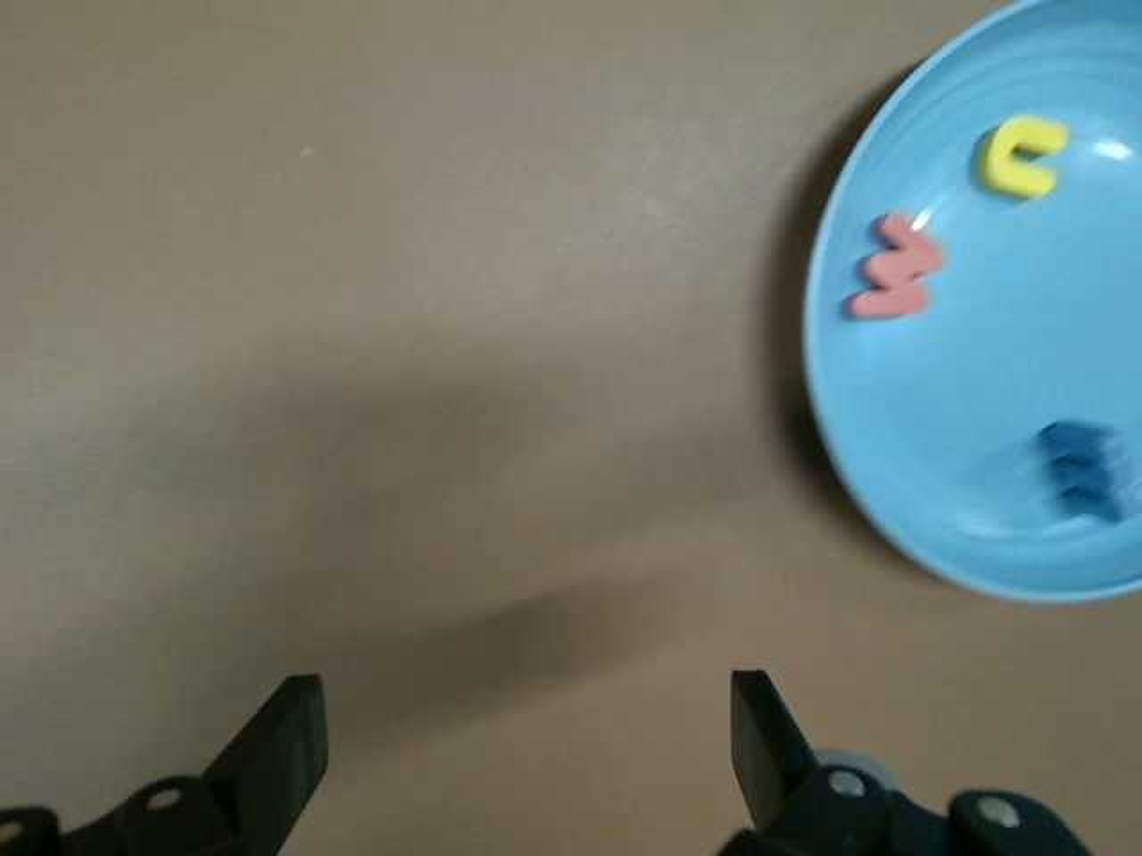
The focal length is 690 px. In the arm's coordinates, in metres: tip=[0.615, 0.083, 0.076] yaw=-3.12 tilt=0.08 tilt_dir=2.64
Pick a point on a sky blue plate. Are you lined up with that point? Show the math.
Sky blue plate: at (998, 448)
Where the gripper would land: (526, 566)
Gap right in the image ≈ 0.170 m
Gap up in the image ≈ 0.037 m
Image right, in the arm's axes = (cos(yaw), sin(yaw)) = (cos(-3.12), sin(-3.12)) = (-1.000, -0.022)
Image up, in the arm's axes = (-sin(yaw), cos(yaw)) = (0.022, -1.000)
Move = gap right × image right + gap up × image up = 0.170 × (-1.000, -0.022) + 0.037 × (0.022, -1.000) = (-0.169, -0.041) m
Target = tip + move = (0.615, 0.083) + (-0.169, -0.041) = (0.446, 0.042) m
Distance to move = √((-0.169)² + (-0.041)²) = 0.174 m
Lined up (within 0.02 m)? 0.174 ≥ 0.02, so no
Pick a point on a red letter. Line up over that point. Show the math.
Red letter: at (893, 266)
Where the gripper would land: (526, 566)
Gap right in the image ≈ 0.124 m
Gap up in the image ≈ 0.101 m
Image right, in the arm's axes = (cos(yaw), sin(yaw)) = (cos(-3.12), sin(-3.12)) = (-1.000, -0.022)
Image up, in the arm's axes = (-sin(yaw), cos(yaw)) = (0.022, -1.000)
Move = gap right × image right + gap up × image up = 0.124 × (-1.000, -0.022) + 0.101 × (0.022, -1.000) = (-0.122, -0.104) m
Target = tip + move = (0.615, 0.083) + (-0.122, -0.104) = (0.493, -0.021) m
Distance to move = √((-0.122)² + (-0.104)²) = 0.160 m
Lined up already (within 0.02 m)? 0.160 ≥ 0.02, so no
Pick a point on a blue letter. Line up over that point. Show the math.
Blue letter: at (1082, 469)
Where the gripper would land: (526, 566)
Gap right in the image ≈ 0.198 m
Gap up in the image ≈ 0.030 m
Image right, in the arm's axes = (cos(yaw), sin(yaw)) = (cos(-3.12), sin(-3.12)) = (-1.000, -0.022)
Image up, in the arm's axes = (-sin(yaw), cos(yaw)) = (0.022, -1.000)
Move = gap right × image right + gap up × image up = 0.198 × (-1.000, -0.022) + 0.030 × (0.022, -1.000) = (-0.197, -0.034) m
Target = tip + move = (0.615, 0.083) + (-0.197, -0.034) = (0.418, 0.049) m
Distance to move = √((-0.197)² + (-0.034)²) = 0.200 m
Lined up already (within 0.02 m)? 0.200 ≥ 0.02, so no
